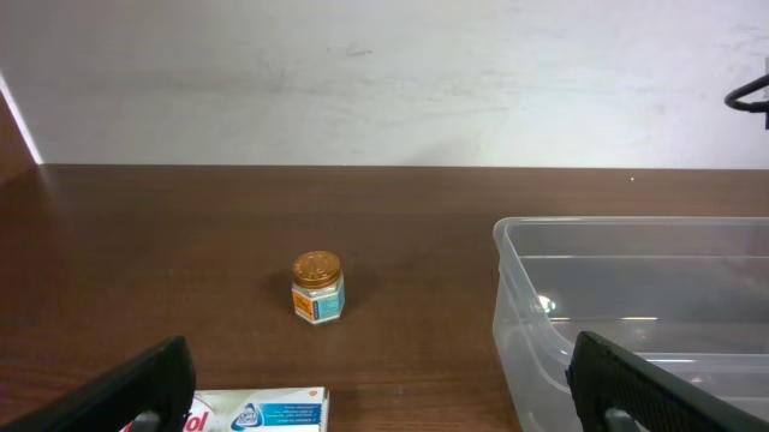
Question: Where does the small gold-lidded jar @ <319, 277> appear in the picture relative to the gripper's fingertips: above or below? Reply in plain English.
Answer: In the picture, the small gold-lidded jar @ <319, 277> is above the gripper's fingertips.

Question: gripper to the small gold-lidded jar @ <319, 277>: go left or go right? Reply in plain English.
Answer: Relative to the gripper, the small gold-lidded jar @ <319, 277> is on the left.

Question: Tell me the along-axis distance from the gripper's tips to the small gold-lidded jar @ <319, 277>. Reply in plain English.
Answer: Depth-wise, along the approach, the small gold-lidded jar @ <319, 277> lies in front of the fingers by 7.6 inches.

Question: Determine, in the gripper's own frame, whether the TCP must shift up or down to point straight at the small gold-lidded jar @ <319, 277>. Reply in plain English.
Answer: For pointing at the small gold-lidded jar @ <319, 277>, the required vertical shift in the gripper's frame is down.

